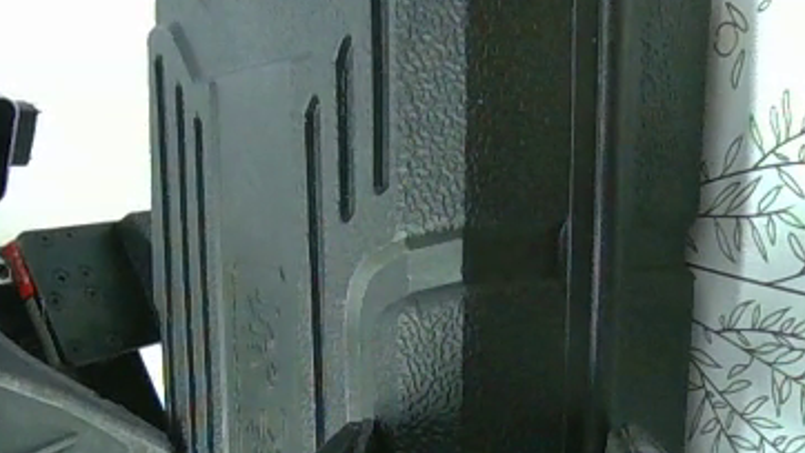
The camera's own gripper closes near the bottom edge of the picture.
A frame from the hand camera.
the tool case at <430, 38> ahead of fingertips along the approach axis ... 3 cm
